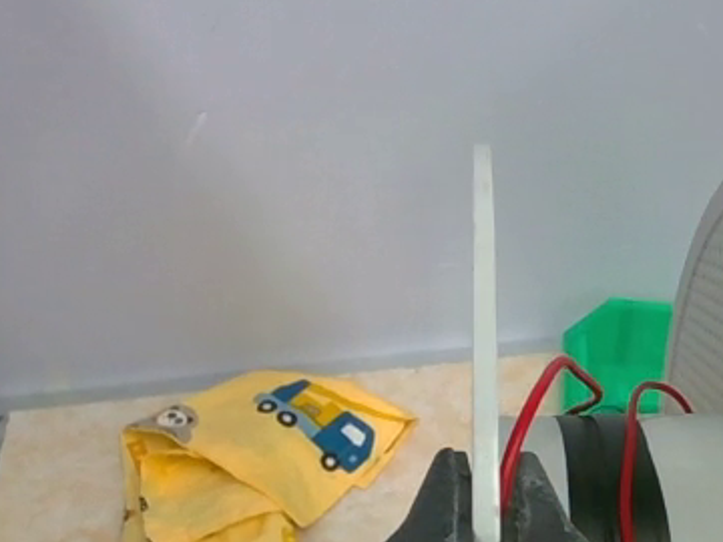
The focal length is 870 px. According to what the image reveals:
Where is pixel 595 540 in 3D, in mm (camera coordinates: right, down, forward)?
(42, 49, 149)

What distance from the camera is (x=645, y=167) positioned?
30.02 inches

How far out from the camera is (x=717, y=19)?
683 millimetres

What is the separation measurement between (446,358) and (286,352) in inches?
6.11

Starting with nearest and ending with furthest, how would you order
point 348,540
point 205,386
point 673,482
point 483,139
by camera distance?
point 673,482 → point 348,540 → point 483,139 → point 205,386

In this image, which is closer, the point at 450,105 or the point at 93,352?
the point at 450,105

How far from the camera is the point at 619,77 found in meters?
0.71

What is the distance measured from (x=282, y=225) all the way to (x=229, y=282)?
0.244ft

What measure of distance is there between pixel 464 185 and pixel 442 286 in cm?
11.0

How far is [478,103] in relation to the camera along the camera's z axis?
71.2 cm

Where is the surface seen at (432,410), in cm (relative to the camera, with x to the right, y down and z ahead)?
(6.6, 12.8, 79.1)

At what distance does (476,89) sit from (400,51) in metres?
0.07

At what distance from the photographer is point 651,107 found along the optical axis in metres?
0.72

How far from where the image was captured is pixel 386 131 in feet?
2.37

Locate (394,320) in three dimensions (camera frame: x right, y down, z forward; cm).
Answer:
(3.4, 4.8, 84.4)

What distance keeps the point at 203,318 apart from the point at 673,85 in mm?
462

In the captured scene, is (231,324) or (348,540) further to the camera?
(231,324)

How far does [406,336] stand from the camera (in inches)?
33.78

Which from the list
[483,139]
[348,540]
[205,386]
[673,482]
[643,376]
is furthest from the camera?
[205,386]

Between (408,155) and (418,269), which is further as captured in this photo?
(418,269)

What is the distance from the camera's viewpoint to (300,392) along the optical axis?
2.597 ft

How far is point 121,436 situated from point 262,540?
18.4 centimetres

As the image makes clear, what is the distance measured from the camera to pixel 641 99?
0.72 metres
